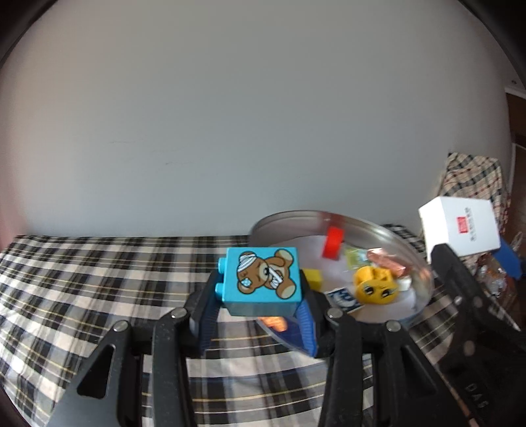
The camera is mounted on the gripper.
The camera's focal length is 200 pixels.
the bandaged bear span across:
0.038 m
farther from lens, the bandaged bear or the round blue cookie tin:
the round blue cookie tin
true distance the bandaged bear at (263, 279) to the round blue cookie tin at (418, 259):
0.274 m
